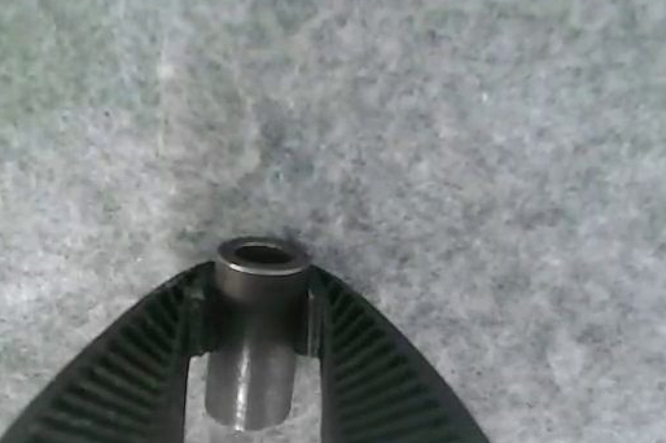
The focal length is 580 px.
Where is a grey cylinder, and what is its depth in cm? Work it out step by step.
Position in the image: (259, 272)
Edge pixels: (245, 428), (264, 239)
Size in pixels = sqrt((264 - 245)^2 + (428 - 239)^2) = 190 px
Real size: about 3.7 cm
Depth = focal length * real size / size in pixels = 580 * 3.7 / 190 = 11.3 cm
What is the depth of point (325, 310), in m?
0.109
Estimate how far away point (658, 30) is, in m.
0.109
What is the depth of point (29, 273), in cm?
12.5
